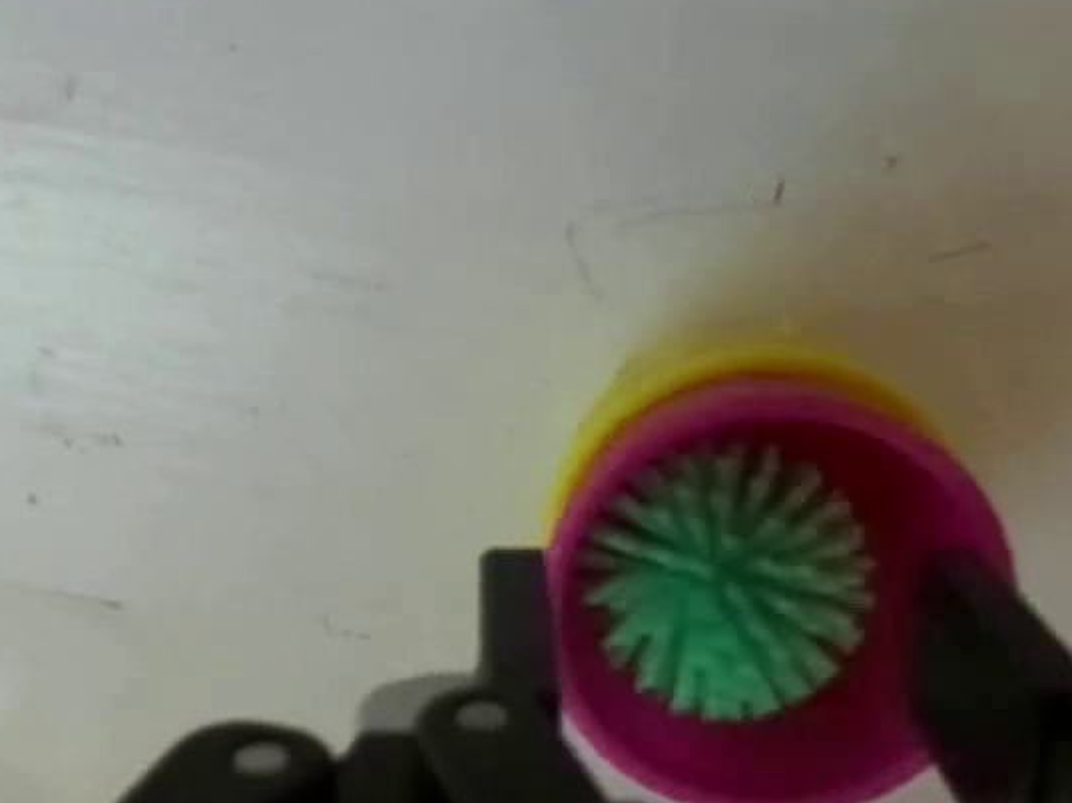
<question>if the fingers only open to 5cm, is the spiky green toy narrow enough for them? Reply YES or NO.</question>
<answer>YES</answer>
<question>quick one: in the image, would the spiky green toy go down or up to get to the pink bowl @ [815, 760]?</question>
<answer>down</answer>
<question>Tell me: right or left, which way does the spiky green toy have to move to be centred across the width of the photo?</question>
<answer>left</answer>
